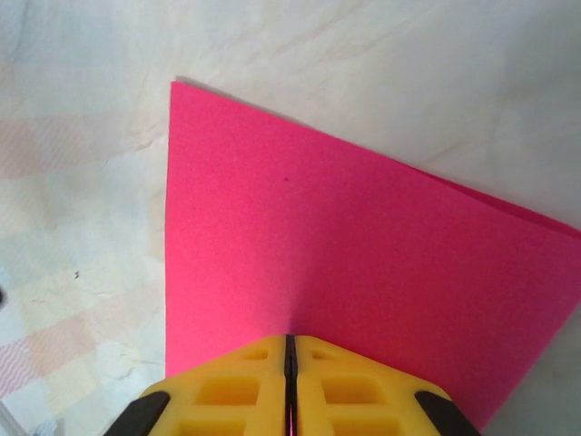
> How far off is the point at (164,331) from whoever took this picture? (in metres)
0.136
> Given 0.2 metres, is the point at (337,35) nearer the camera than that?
Yes
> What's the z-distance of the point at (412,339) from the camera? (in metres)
0.070
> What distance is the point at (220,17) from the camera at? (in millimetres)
79
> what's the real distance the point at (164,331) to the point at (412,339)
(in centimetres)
9.9
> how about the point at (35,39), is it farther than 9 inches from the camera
No
